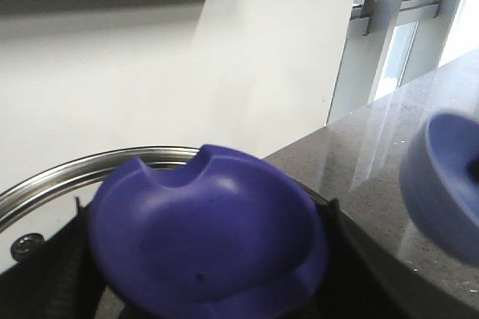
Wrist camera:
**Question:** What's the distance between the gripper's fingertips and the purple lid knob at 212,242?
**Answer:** approximately 1.5 cm

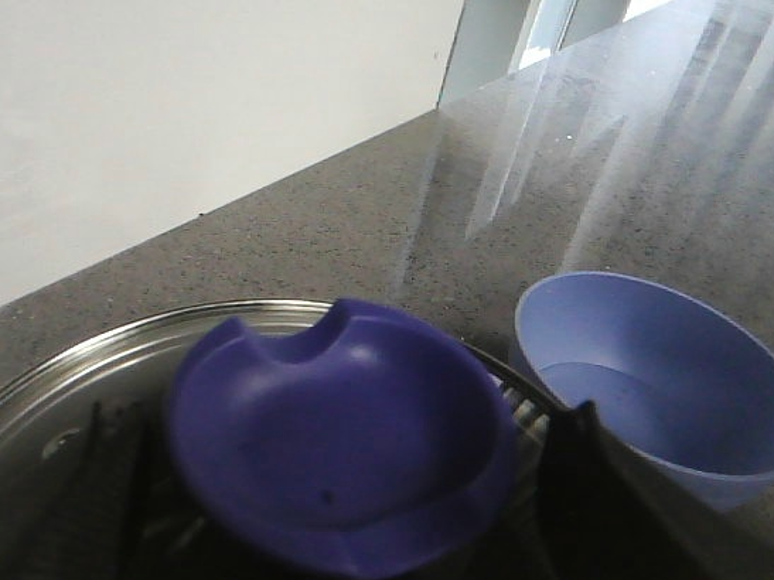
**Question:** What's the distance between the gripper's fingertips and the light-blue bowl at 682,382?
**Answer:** approximately 35.9 cm

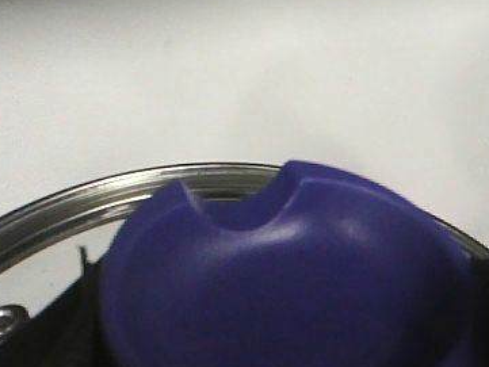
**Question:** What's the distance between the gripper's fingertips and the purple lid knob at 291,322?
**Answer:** approximately 1.4 cm

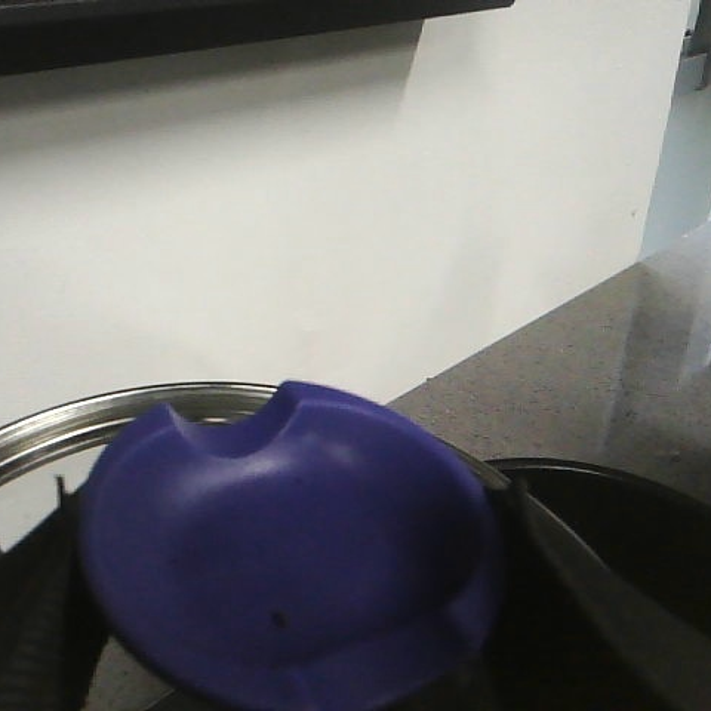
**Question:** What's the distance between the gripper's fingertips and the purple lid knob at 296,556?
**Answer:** approximately 1.5 cm

